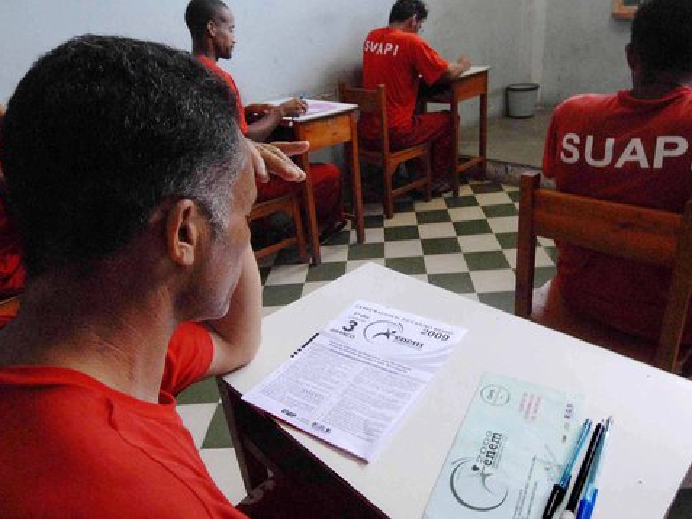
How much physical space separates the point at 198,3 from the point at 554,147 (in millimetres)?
2054

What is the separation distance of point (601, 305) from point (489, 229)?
6.12 feet

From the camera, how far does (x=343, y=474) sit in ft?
2.39

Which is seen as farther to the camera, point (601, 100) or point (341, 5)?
point (341, 5)

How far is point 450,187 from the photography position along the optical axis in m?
3.95

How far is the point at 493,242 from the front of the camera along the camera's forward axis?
9.95ft

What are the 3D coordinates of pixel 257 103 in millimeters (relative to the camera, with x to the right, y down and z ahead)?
(-561, -991, 3199)

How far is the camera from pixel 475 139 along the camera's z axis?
4.72 metres

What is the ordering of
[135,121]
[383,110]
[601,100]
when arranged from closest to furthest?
[135,121] < [601,100] < [383,110]

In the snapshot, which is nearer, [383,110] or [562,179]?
[562,179]

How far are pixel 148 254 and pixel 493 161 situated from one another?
384 cm

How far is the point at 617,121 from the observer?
1275 mm

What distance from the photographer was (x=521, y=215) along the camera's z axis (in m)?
1.28

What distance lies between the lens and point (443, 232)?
10.7 feet

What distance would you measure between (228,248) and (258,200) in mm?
2233

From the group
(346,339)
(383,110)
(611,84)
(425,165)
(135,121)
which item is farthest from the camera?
(611,84)

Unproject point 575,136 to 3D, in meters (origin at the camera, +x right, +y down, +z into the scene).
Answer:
(0.62, -0.33, 1.34)

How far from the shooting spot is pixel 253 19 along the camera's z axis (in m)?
3.29

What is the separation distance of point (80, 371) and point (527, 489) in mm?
566

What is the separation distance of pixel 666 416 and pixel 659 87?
3.04ft

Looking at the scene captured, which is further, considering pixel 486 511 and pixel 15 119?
pixel 486 511

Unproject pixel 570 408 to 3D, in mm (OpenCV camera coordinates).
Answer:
(354, 234, 780)

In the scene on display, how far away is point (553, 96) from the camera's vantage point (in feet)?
18.0
